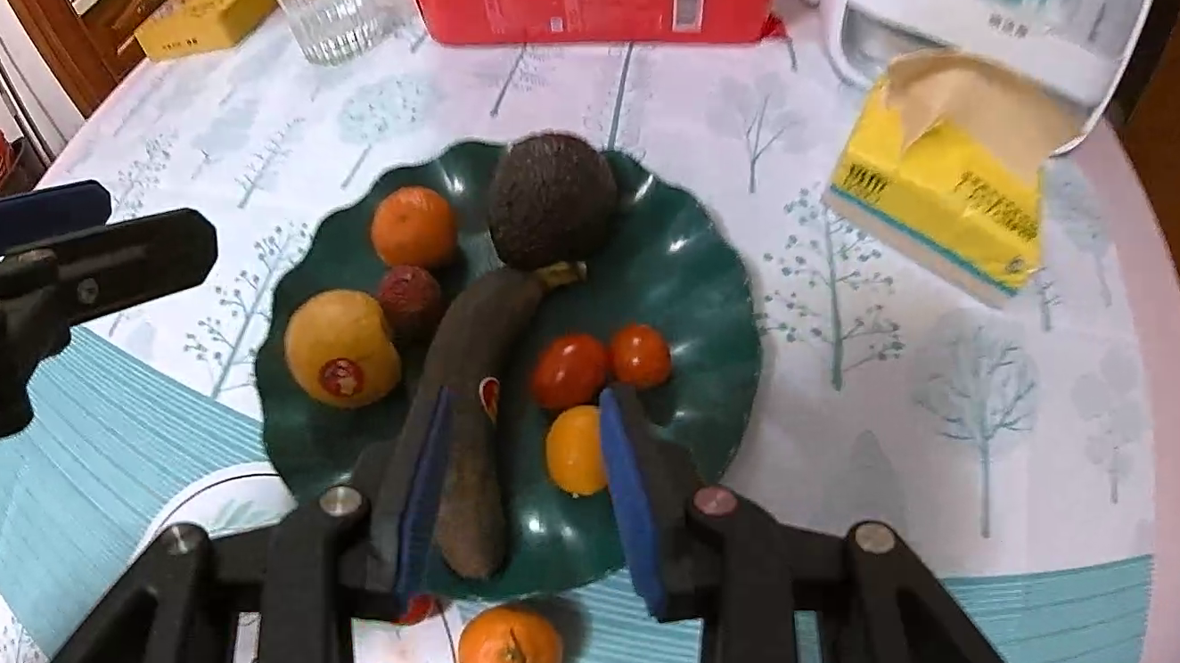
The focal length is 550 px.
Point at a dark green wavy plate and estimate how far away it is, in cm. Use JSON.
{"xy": [667, 272], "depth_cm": 26.5}
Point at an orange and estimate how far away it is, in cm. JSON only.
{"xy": [415, 232], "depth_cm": 27.1}
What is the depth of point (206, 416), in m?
0.264
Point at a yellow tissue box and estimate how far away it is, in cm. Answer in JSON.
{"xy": [212, 14], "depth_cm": 48.6}
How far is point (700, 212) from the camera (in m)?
0.266
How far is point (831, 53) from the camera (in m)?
0.344
